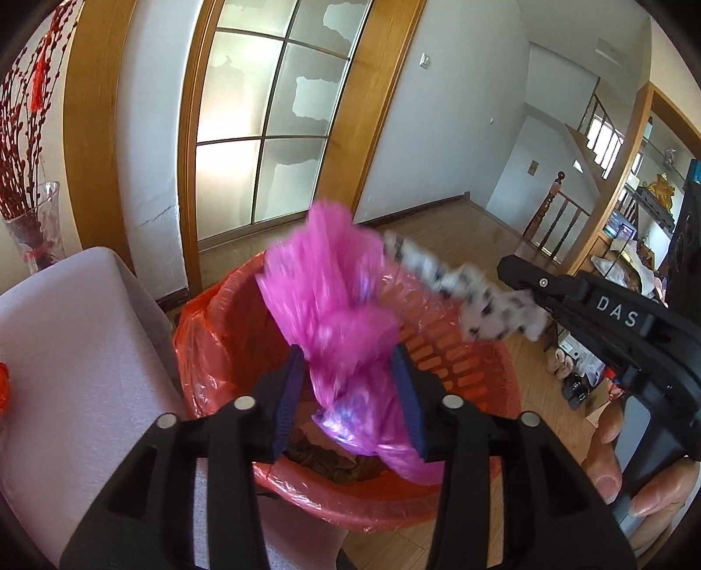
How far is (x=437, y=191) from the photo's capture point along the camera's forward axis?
2.460 meters

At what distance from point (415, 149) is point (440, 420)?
1.942 metres

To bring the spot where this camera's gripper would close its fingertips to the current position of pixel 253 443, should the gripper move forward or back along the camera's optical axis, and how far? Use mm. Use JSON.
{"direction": "back", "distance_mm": 69}

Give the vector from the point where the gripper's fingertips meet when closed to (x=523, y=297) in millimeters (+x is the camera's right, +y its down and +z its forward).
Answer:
(109, -28, 12)

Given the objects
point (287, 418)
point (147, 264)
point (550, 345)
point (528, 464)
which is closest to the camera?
point (528, 464)

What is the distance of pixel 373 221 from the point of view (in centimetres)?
187.9

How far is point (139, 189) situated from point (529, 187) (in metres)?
5.538

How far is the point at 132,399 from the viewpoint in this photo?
0.406 ft

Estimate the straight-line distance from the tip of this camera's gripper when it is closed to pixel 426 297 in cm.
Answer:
21.1

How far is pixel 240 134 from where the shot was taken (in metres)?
1.011

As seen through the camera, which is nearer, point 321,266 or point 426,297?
point 321,266

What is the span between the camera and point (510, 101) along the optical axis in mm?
2545

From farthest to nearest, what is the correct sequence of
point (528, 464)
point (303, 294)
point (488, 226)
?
point (488, 226) > point (303, 294) > point (528, 464)

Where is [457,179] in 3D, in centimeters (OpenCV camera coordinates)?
(124.4, -122.4, 272.3)

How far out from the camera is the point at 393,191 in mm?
1827

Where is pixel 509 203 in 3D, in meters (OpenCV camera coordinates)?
(3.031, -1.561, 4.257)

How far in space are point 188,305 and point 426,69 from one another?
5.682 ft

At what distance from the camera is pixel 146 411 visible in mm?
123

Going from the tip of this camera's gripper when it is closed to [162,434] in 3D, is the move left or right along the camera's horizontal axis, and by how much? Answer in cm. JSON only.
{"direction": "left", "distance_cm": 5.4}

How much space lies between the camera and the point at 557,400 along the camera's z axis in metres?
1.106

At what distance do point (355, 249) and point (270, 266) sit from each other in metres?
0.042

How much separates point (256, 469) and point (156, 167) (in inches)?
32.76

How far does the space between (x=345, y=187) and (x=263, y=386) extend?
153.3 centimetres

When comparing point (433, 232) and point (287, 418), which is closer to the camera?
point (287, 418)

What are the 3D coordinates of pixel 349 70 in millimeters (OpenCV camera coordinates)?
(8, -1197, 1143)

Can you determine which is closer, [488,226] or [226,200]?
[226,200]

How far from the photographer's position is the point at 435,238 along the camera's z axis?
7.024ft
